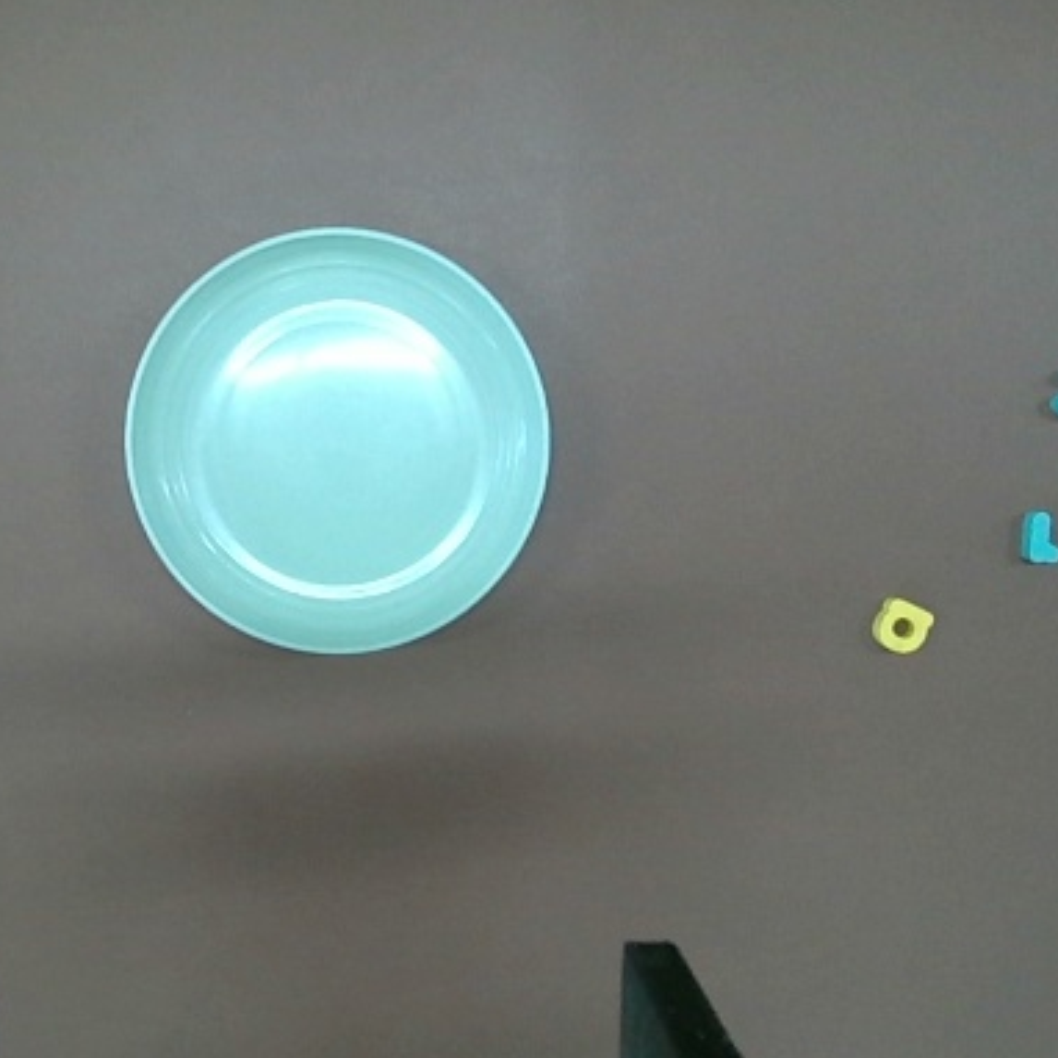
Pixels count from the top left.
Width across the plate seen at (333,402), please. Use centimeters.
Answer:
19.7
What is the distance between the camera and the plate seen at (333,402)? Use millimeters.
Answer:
519
